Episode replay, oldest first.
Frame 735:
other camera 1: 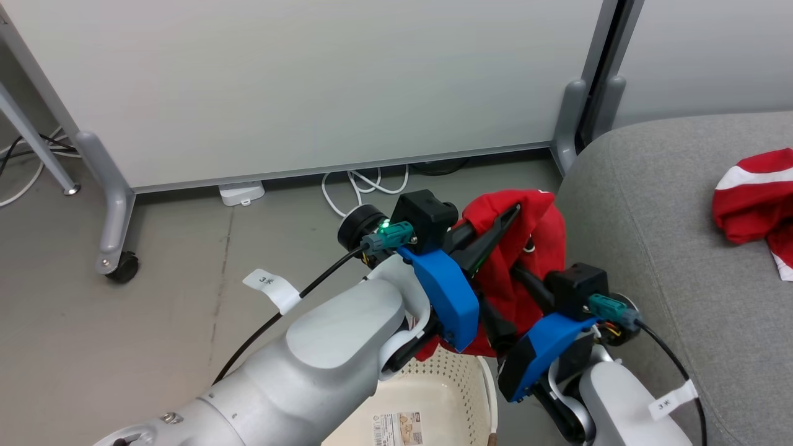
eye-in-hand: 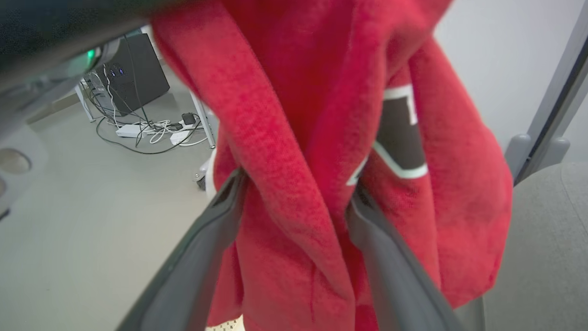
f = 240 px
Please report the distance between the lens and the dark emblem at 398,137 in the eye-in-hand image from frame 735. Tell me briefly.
About 8.1 cm.
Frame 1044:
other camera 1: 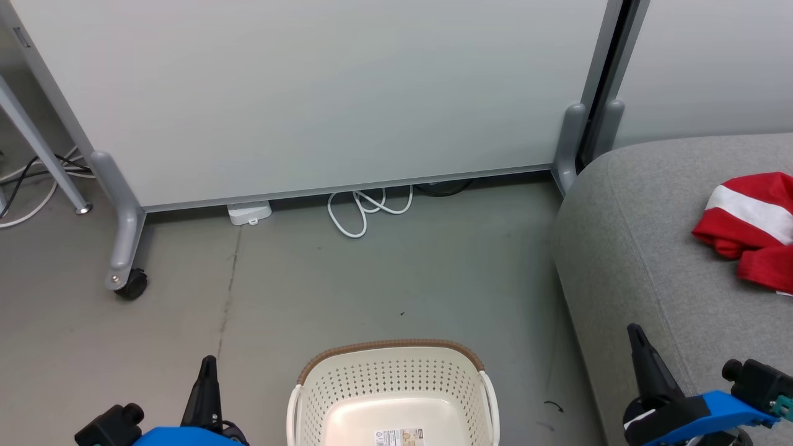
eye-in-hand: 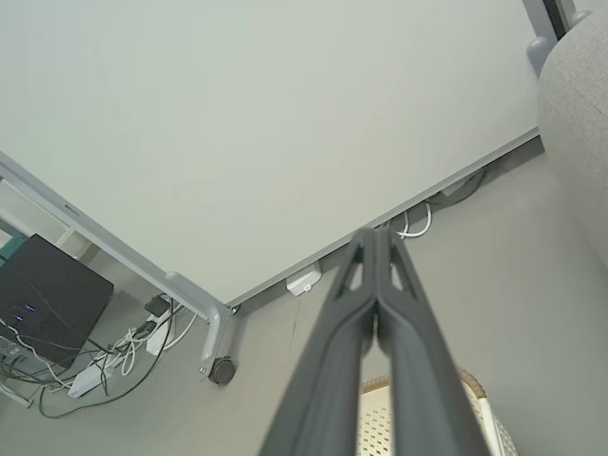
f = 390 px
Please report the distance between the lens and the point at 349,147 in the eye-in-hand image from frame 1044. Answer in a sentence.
That's 76.7 cm.
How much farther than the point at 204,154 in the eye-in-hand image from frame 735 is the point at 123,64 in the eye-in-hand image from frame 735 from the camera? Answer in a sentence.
It's 42.9 cm deeper.
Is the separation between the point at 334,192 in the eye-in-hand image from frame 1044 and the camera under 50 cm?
No.
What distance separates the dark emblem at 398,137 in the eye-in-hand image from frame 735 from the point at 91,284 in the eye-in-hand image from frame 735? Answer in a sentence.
I get 89.7 cm.
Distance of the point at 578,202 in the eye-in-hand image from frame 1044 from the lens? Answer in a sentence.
That's 35.2 cm.
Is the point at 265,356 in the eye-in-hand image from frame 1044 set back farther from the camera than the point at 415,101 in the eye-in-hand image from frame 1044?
Yes.
